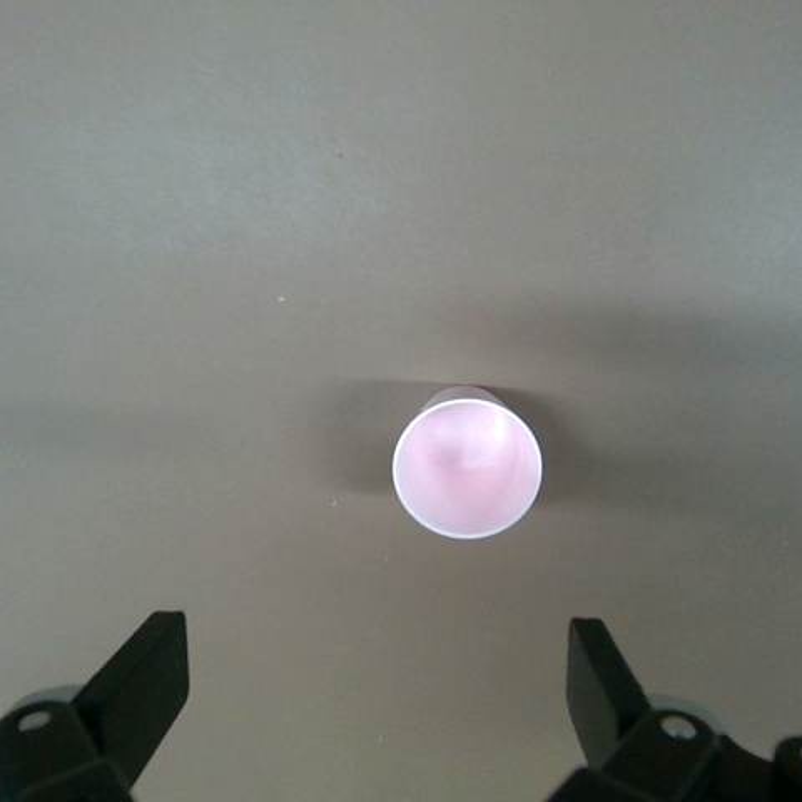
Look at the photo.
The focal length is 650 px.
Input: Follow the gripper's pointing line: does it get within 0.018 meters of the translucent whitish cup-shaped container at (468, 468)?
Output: Nope
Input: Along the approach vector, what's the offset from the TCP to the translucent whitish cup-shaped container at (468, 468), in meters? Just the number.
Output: 0.259
